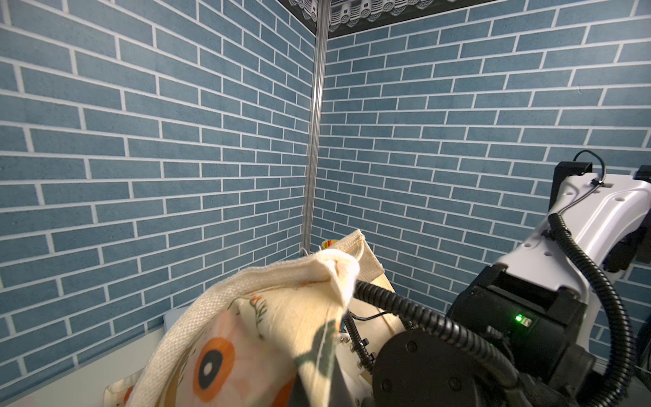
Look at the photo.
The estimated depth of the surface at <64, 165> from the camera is 15.5 inches.
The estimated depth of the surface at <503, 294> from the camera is 7.2 inches.
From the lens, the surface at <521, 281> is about 7.5 inches away.
